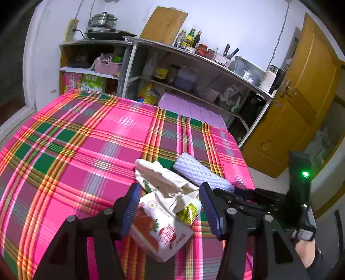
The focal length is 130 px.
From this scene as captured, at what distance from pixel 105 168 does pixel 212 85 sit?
126.3cm

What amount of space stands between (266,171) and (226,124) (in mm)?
760

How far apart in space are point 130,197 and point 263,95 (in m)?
1.03

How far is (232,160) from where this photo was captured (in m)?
0.32

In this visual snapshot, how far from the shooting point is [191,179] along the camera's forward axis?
20.5 cm

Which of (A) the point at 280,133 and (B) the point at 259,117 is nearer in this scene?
(B) the point at 259,117

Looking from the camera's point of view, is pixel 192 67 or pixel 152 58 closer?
pixel 152 58

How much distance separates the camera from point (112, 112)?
299mm

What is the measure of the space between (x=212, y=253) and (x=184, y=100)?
108.0 centimetres

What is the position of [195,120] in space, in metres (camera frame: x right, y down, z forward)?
(0.074, -0.092, 0.392)

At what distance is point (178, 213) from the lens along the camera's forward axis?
0.490 ft

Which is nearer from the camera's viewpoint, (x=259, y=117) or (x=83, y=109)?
(x=83, y=109)

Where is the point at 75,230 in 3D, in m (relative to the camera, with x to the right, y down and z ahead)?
(-0.055, 0.046, 0.051)

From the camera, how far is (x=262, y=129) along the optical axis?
38.60 inches

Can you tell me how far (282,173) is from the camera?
4.967 ft

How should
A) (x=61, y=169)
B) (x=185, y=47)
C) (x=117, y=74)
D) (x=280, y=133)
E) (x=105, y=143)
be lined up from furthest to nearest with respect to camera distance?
(x=280, y=133), (x=185, y=47), (x=117, y=74), (x=105, y=143), (x=61, y=169)

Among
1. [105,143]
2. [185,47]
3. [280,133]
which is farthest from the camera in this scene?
[280,133]

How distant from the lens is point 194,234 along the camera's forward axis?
15.7 centimetres

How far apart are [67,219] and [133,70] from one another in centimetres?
105.4

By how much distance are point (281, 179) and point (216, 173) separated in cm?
188.4

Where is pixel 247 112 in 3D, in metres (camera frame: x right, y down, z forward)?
(0.716, -0.357, 1.063)

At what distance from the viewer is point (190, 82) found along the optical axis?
1.02 meters

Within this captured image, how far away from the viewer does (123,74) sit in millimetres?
756
